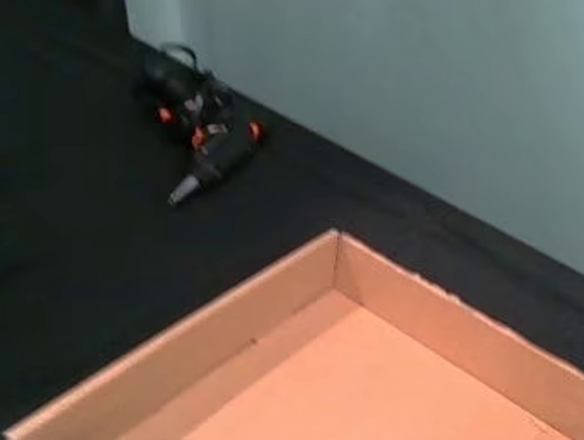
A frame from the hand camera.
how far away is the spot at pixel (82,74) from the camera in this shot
0.618 metres from the camera.

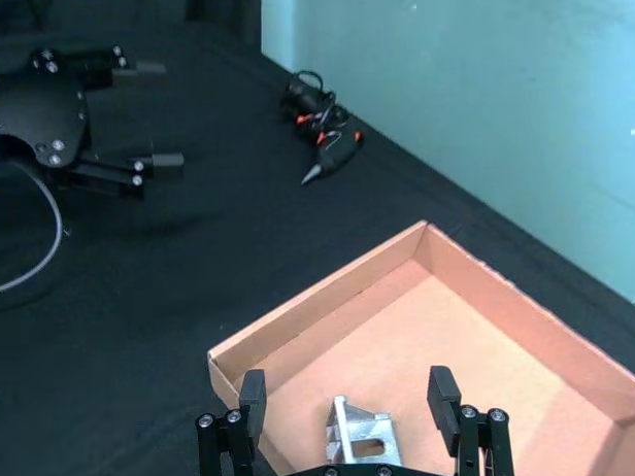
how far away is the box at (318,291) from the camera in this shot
0.265 metres from the camera.

